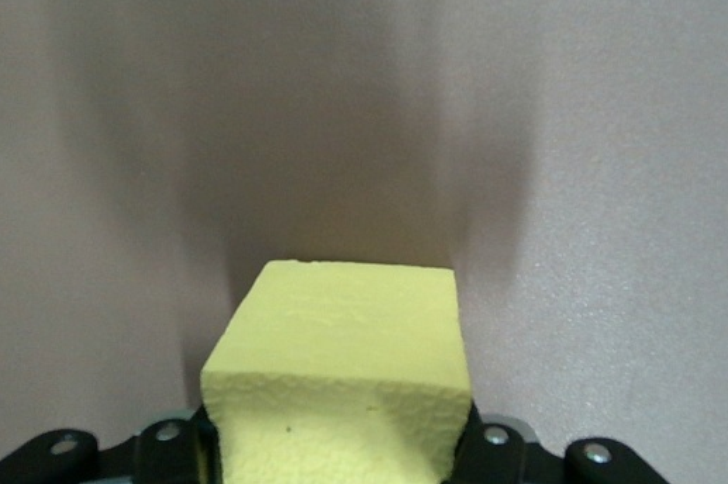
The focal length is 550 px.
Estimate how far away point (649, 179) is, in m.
0.154
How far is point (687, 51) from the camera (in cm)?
14.5
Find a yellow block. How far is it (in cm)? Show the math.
Location: (338, 389)
Edges: (203, 395), (469, 395)
Apparent span = 469 − 203 = 266 px
True span ≈ 5.6 cm
Depth = focal length × true span / apparent span = 550 × 5.6 / 266 = 11.6 cm
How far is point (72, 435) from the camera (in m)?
0.112
